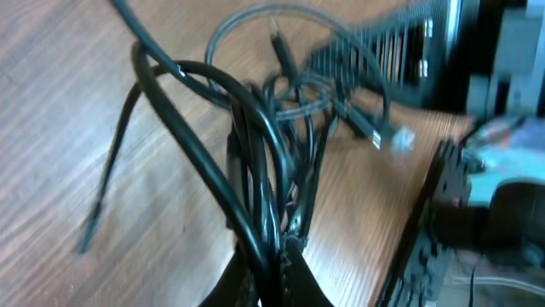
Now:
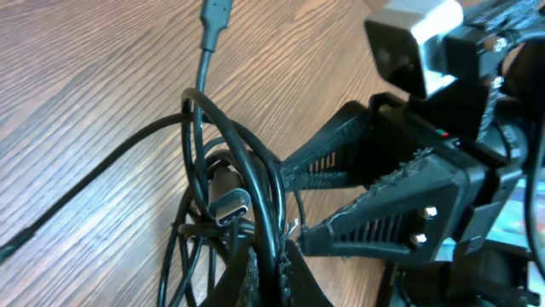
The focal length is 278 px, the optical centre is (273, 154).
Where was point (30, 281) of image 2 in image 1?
[60, 192]
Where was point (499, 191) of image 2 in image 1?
moved
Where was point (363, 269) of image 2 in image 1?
[390, 208]
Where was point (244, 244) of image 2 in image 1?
on the gripper
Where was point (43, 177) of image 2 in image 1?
[63, 90]
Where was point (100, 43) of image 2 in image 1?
out of view
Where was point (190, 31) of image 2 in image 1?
out of view
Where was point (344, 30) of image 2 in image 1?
out of view
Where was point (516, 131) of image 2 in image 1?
out of view
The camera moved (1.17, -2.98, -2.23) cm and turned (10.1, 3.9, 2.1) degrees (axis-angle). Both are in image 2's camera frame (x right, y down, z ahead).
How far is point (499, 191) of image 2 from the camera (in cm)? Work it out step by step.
Match in image 1: it moved, so can't triangulate
Depth by eye ≈ 12.9 cm
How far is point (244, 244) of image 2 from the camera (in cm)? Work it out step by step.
Match in image 1: it moves with the camera, so can't triangulate
Depth by eye ≈ 8.5 cm
